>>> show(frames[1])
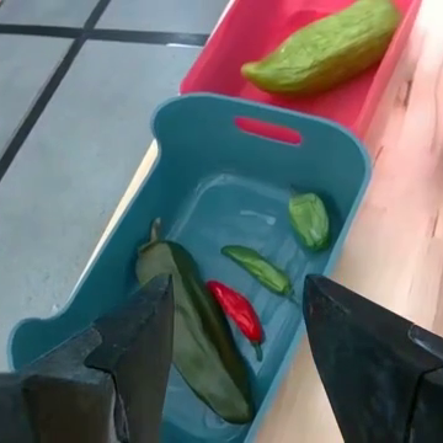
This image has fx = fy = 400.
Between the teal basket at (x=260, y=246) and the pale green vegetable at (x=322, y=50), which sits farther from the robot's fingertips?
the pale green vegetable
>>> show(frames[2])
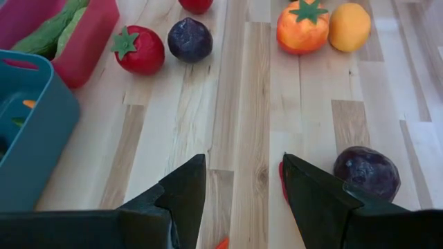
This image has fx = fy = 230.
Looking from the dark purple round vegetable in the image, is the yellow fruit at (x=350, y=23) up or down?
up
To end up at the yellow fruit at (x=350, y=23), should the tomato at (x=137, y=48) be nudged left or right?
right
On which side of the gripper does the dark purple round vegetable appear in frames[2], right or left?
right
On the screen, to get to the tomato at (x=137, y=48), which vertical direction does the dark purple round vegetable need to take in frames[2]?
up
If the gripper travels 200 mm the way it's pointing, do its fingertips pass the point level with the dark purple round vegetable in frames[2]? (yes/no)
yes
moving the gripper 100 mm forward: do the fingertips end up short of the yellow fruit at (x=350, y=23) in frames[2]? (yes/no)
yes
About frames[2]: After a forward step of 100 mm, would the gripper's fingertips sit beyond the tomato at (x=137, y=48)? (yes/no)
no
